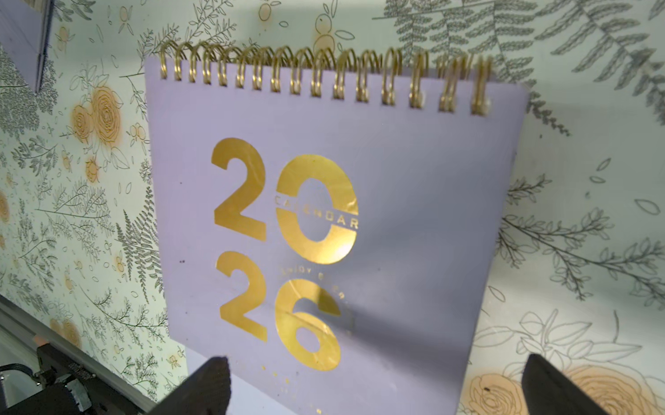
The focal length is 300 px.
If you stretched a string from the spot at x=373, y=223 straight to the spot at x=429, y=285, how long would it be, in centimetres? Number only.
2.6
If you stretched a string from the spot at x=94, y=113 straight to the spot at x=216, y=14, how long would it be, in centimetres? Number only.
16.2
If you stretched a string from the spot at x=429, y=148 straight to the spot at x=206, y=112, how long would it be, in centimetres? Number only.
9.2
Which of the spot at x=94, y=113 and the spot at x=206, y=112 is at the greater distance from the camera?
spot at x=94, y=113
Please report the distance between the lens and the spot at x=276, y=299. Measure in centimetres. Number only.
13.0
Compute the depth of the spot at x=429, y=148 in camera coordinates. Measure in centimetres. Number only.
8.5
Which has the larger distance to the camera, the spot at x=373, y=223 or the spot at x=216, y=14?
spot at x=216, y=14
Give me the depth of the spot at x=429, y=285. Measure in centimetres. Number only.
9.3
